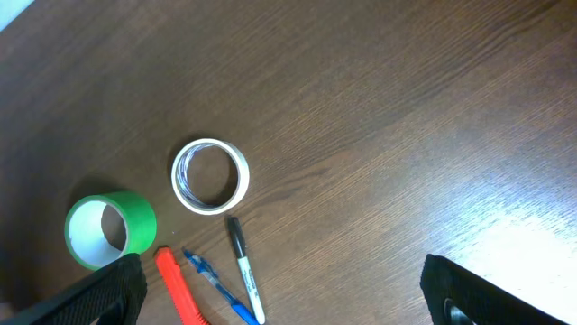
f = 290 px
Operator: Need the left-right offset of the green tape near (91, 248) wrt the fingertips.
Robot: Left 24.6 centimetres
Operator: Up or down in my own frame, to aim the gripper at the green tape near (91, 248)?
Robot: Down
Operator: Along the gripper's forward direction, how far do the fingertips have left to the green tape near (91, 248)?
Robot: 21.3 centimetres
